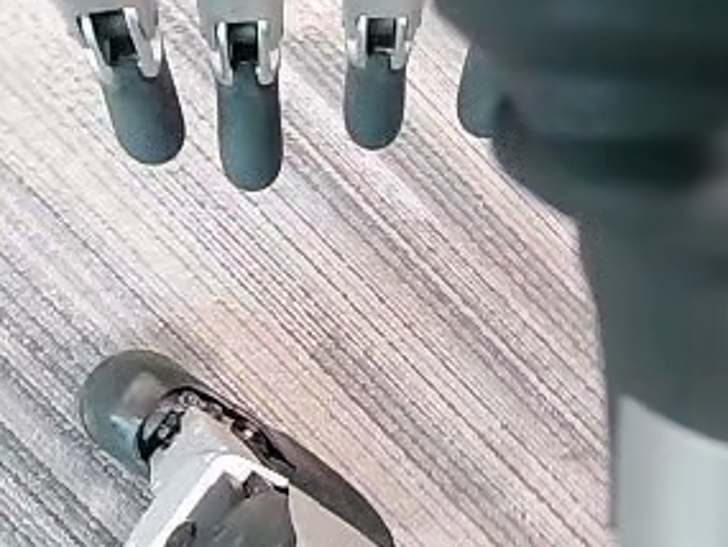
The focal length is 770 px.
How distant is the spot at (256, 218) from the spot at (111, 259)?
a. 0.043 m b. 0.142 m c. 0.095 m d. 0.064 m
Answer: c
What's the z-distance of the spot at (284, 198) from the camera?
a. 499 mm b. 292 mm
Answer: a
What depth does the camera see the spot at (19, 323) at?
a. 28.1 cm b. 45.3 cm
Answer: b
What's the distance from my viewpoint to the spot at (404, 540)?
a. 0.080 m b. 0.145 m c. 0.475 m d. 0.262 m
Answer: c
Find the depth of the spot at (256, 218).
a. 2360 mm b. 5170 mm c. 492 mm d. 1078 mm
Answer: c
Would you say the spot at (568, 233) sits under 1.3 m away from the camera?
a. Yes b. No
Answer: a
